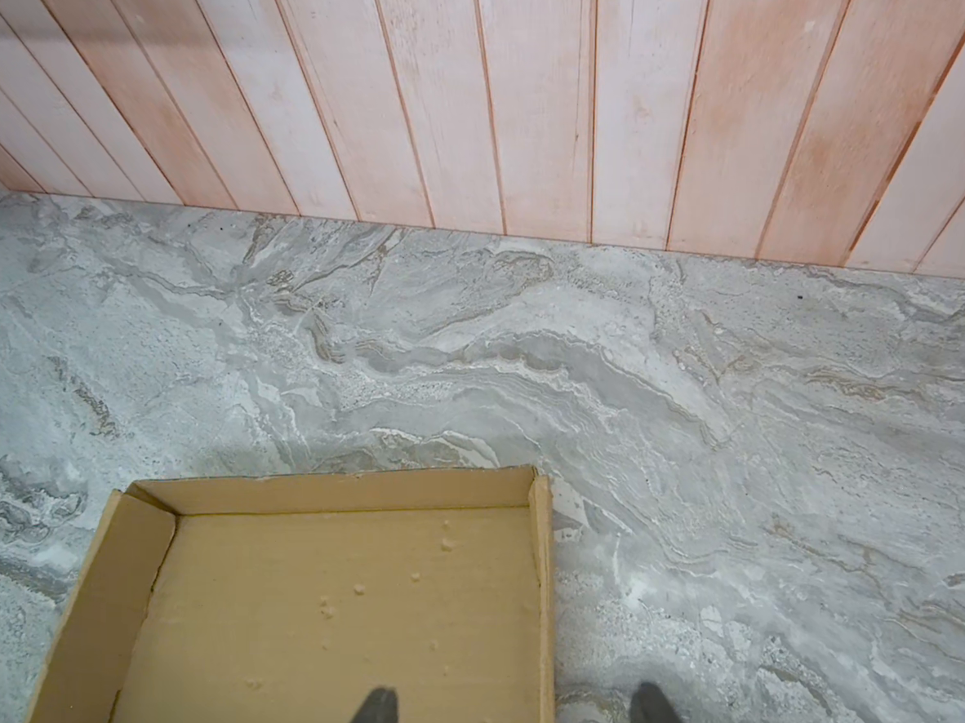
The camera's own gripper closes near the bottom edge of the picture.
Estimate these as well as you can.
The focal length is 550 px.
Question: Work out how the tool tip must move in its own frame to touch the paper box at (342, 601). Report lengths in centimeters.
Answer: Left: 10.7cm, down: 18.4cm and forward: 20.5cm

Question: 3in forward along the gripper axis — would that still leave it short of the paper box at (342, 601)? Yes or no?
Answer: Yes

